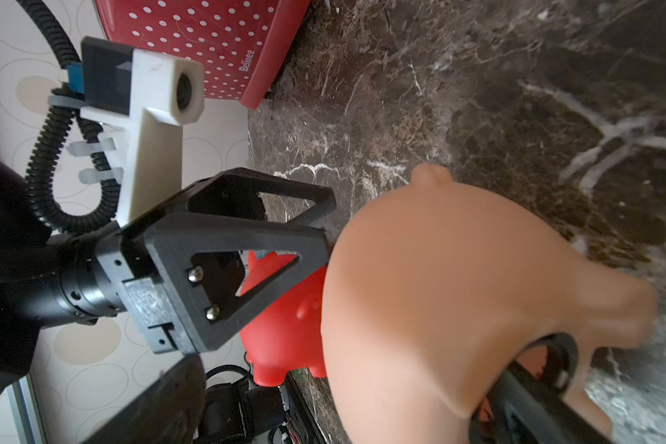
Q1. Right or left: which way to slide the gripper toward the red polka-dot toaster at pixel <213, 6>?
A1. left

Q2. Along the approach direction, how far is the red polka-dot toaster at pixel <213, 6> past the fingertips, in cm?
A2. 26.4

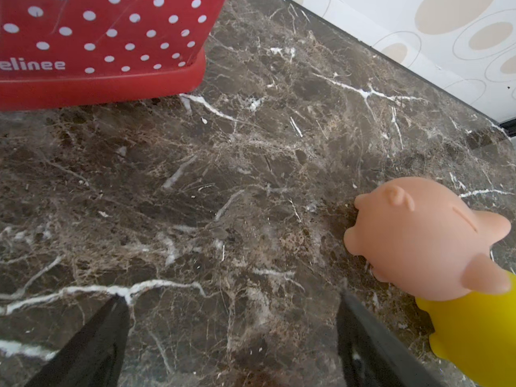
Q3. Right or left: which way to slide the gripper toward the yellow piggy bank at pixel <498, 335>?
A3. right

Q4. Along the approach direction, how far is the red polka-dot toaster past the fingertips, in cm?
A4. 8.3

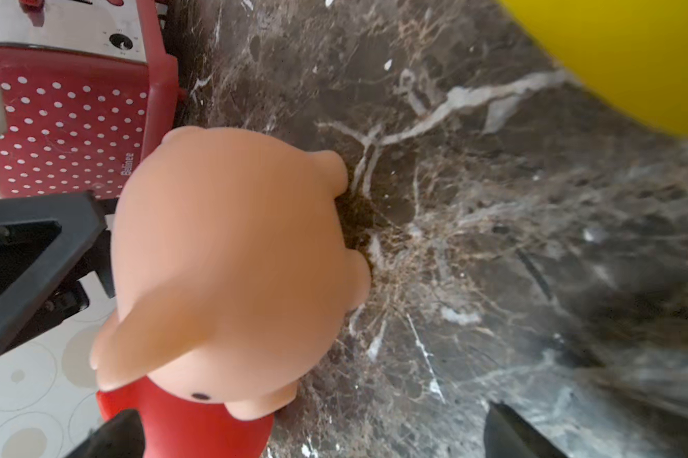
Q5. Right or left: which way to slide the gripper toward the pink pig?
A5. left

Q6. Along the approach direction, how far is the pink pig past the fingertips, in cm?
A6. 3.5

